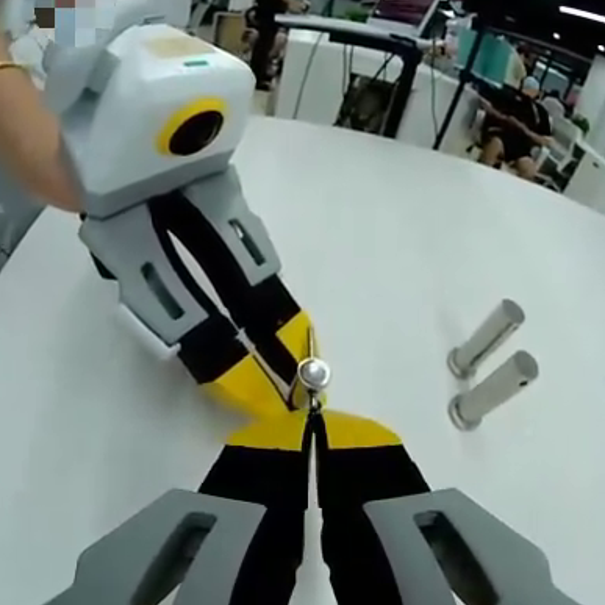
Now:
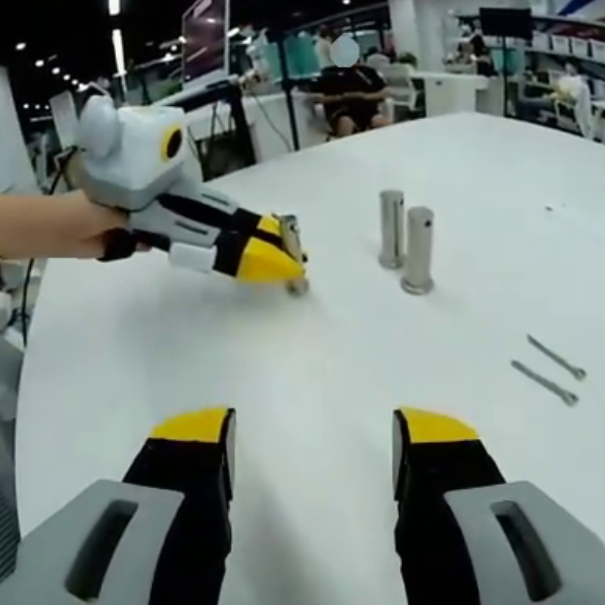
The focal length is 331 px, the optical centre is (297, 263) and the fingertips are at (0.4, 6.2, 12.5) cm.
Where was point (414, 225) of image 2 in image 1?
[510, 368]
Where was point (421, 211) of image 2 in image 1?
[527, 362]
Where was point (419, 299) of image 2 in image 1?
[456, 434]
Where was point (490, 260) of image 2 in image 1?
[543, 429]
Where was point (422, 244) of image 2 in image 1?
[502, 391]
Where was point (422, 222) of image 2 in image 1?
[520, 378]
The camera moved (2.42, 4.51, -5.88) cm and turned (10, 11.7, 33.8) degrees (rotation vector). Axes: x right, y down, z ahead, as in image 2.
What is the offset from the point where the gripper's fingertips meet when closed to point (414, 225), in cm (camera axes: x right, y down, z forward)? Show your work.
Same point in image 1: (510, 368)
Lens distortion: significant, but it mostly cancels in the depth
With the camera's turn undone = (510, 368) rotated by (-10, -11.7, -33.8) degrees = (468, 305)
Disparity in y = 305 - 225 = 80 px
Pixels from centre = 305 - 263 = 42 px
Depth = (focal length * move down - pixels from centre * move ahead) / disparity = (331 * 4.51 - 42 * (-5.88)) / 80 = (1492.81 - (-246.96)) / 80 = 1739.77 / 80 = 21.7 cm
Right of the camera: about 8.1 cm
Down from the camera: about -2.6 cm
Offset = (right, down, depth) - fingertips = (8.1, -2.6, 21.7) - (0.4, 6.2, 12.5) = (7.7, -8.8, 9.2) cm
Between the fingers? no
